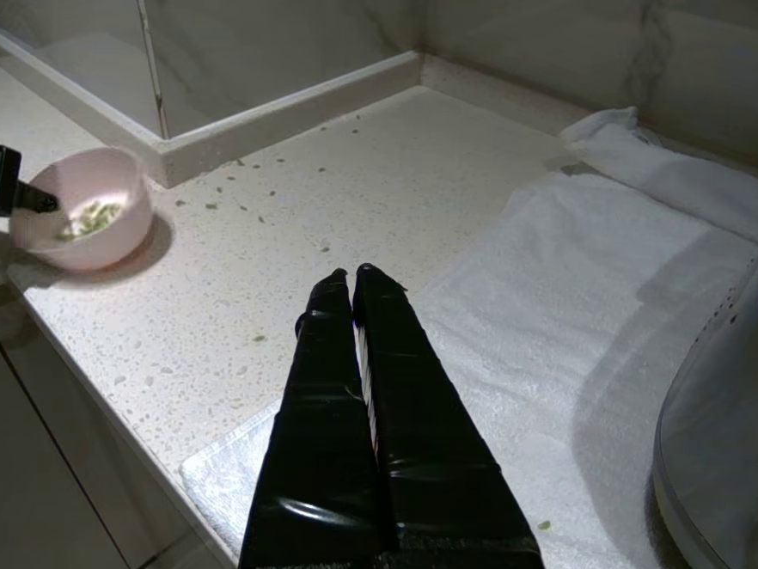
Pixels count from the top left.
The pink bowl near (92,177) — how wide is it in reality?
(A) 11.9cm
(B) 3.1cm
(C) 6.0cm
A

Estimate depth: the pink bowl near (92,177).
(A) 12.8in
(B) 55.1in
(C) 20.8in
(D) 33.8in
C

